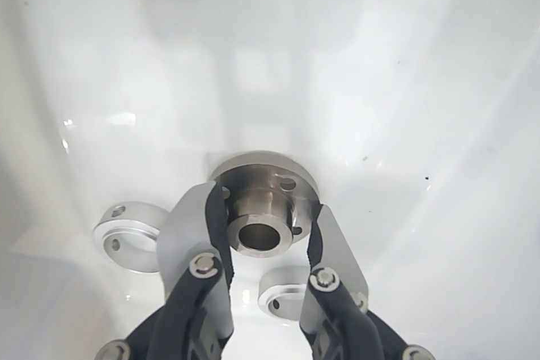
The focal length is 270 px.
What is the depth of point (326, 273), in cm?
8.9
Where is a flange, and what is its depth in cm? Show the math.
Location: (272, 199)
Opposite edges: (254, 152), (283, 252)
Apparent span = √((283 − 254)² + (252 − 152)²) = 104 px
Real span ≈ 4.8 cm
Distance from the camera = focal length × real span ÷ apparent span = 270 × 4.8 ÷ 104 = 12.5 cm
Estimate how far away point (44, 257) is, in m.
0.17
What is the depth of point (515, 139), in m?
0.10
